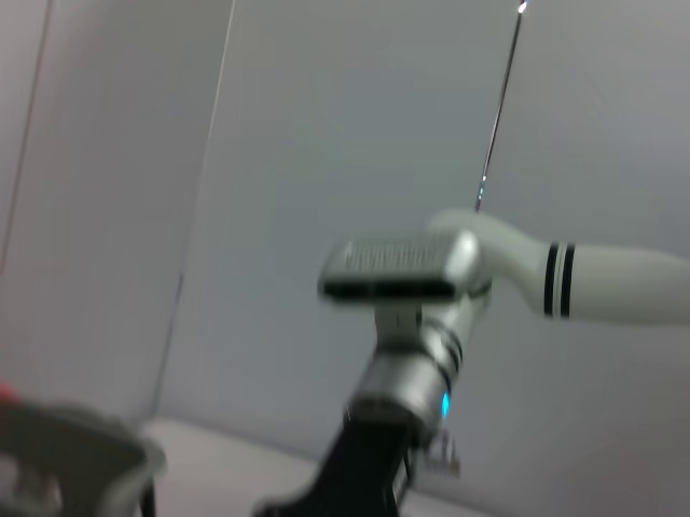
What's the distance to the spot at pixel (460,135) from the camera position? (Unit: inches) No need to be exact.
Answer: 33 inches.
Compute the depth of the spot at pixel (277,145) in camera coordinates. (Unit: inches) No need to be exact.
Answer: 35 inches.
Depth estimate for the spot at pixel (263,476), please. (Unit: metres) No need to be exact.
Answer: 0.77 metres.
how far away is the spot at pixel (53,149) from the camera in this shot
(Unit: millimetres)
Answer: 595 millimetres.
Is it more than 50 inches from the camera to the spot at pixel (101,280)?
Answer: No.
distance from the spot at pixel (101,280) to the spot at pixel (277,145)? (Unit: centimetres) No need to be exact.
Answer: 30 centimetres.
